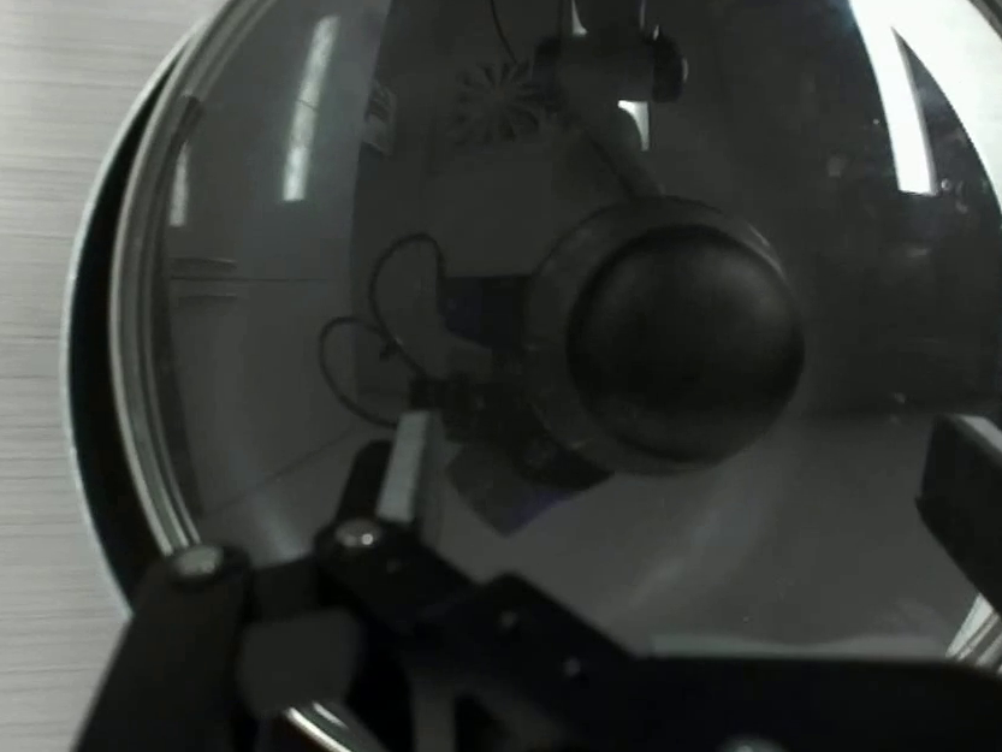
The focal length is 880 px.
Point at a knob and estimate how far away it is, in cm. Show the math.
Position in the image: (686, 345)
Edge pixels: (607, 425), (765, 266)
Span in pixels = sqrt((765 - 607)^2 + (425 - 266)^2) = 224 px
Physical span: about 4.6 cm
Depth = focal length * physical span / span in pixels = 880 * 4.6 / 224 = 18.1 cm
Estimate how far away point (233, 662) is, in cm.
9.4
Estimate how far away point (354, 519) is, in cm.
12.2
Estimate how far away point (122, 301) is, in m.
0.21
